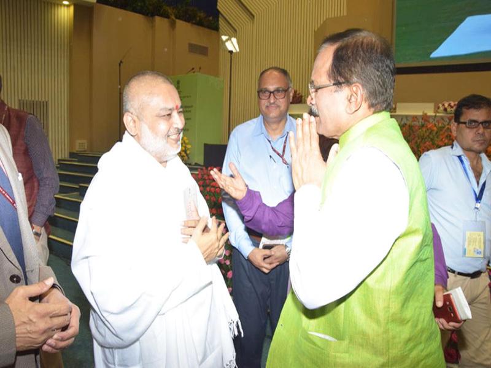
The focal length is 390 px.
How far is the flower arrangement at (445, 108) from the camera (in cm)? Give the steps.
Edge pixels: (436, 107), (455, 107)
Physical size ≈ 25.1 cm
Apparent size = 455 − 436 = 19 px
Distance from the camera = focal length × physical size / apparent size = 390 × 25.1 / 19 = 515.2 cm
